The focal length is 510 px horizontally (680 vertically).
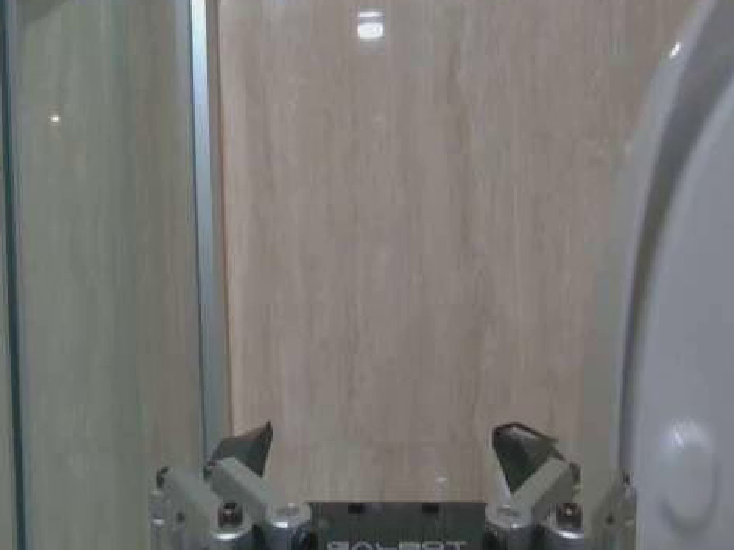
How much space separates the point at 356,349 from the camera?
71.2 cm

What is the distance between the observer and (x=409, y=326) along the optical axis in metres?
0.709

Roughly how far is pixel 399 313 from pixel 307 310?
5.17 inches

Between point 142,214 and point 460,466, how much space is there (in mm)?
482

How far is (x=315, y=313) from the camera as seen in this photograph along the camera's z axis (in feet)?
2.372

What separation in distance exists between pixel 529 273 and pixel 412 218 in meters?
0.172

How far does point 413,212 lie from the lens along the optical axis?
72.5cm

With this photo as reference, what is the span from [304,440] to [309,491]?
0.054 meters

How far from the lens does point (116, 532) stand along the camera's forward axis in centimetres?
57.5

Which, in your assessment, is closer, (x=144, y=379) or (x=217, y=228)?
(x=144, y=379)

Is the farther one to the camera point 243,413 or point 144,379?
point 243,413

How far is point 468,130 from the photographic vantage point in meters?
0.729

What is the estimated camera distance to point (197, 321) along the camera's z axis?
718 mm

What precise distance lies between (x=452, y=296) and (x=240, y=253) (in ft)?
1.015

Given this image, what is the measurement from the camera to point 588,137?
2.326 feet

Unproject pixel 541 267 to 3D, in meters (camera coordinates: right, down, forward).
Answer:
(0.240, -0.008, 0.699)

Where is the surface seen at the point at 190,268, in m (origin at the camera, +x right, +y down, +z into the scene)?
(-0.248, -0.006, 0.708)

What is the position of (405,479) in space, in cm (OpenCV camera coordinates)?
(5.2, 21.0, 68.7)

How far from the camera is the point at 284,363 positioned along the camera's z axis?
719 mm

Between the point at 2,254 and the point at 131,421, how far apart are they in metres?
0.264
